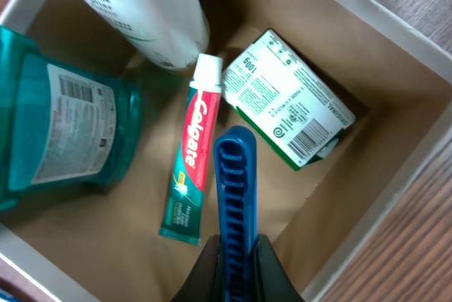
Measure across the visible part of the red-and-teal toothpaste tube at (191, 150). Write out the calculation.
Real span ≈ 14.3 cm
Edges: (179, 240), (205, 54)
Span in pixels = √((205 − 179)² + (240 − 54)²) = 188 px
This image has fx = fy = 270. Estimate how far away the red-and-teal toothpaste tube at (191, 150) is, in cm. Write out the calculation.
Depth = focal length × real span ÷ span in pixels = 270 × 14.3 ÷ 188 = 20.5 cm
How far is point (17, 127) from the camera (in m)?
0.11
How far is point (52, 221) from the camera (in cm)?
16.2
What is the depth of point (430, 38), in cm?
20.4
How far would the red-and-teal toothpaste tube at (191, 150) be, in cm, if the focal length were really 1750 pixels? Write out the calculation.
Depth = focal length × real span ÷ span in pixels = 1750 × 14.3 ÷ 188 = 133.1 cm
